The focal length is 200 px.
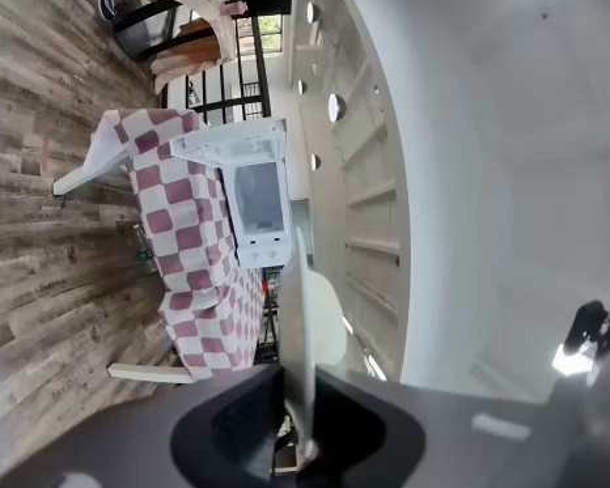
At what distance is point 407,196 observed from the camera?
1.781m

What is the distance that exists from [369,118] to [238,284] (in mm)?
4801

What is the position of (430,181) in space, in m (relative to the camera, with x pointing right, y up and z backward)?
(1.235, 0.637, -1.787)

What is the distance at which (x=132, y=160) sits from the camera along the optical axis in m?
0.480

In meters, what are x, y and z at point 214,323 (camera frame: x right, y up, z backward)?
(-0.298, -0.261, -0.573)

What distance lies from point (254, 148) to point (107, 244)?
3.420 ft

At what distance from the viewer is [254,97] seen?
1611mm

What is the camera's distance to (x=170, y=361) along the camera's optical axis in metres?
1.155

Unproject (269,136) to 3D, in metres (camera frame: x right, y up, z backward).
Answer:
(-0.070, 0.221, -0.378)

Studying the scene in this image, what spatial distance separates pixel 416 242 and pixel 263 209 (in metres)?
1.625

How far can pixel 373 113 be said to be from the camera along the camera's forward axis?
12.660 feet

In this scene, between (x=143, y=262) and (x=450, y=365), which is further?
(x=450, y=365)

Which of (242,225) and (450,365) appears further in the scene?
(450,365)

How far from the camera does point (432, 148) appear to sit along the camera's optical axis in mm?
1760

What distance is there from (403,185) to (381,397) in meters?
2.083

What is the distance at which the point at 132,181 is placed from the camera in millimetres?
488

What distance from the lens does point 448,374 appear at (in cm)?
208.8

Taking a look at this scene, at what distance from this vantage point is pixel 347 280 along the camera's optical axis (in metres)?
6.291

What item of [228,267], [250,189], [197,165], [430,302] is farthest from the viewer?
[430,302]

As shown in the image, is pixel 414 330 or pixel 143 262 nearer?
pixel 143 262

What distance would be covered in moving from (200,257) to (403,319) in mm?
2181

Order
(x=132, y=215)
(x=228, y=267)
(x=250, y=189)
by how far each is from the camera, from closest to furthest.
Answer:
1. (x=228, y=267)
2. (x=250, y=189)
3. (x=132, y=215)

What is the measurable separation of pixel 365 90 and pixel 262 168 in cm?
467.8
